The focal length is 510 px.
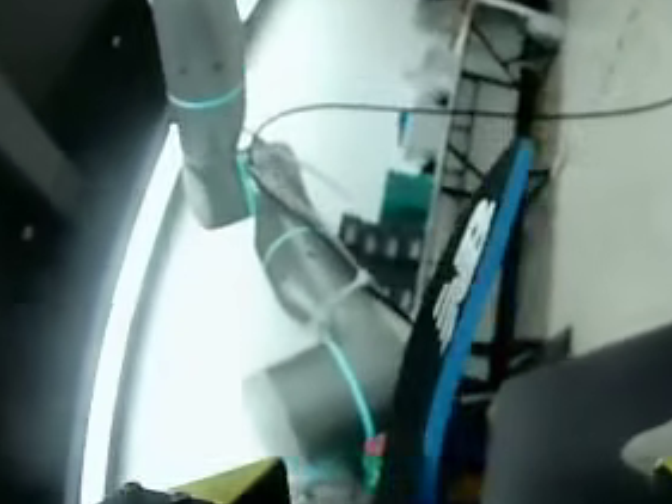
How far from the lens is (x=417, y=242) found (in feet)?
9.501

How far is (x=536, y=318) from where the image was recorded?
2772 millimetres

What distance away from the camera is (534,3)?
3428 millimetres

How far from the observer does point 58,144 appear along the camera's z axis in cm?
309.4

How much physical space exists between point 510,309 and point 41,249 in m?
3.241

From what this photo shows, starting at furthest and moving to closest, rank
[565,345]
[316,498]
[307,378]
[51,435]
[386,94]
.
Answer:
[386,94]
[51,435]
[565,345]
[307,378]
[316,498]

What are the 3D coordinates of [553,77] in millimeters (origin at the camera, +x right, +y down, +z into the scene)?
(1499, -1290, 3243)

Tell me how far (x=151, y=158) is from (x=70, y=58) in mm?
963

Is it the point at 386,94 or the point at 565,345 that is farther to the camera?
the point at 386,94

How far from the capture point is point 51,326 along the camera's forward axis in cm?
301.4

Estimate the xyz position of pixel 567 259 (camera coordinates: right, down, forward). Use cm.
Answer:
(121.3, 3.2, 246.0)

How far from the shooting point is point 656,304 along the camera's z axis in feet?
5.109

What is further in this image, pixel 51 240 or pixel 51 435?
pixel 51 240

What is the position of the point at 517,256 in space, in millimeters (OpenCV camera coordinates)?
(1243, 29, 3315)

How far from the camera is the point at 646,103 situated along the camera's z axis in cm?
184.4

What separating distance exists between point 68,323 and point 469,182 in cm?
297.7

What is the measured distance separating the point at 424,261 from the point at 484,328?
0.772 metres

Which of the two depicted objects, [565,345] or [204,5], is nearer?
[204,5]

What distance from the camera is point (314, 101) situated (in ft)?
11.802

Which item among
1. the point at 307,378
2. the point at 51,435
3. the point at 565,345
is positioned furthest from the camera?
the point at 51,435

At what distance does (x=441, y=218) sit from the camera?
3.408 meters

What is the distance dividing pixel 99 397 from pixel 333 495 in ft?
9.247

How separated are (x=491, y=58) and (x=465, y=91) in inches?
14.70
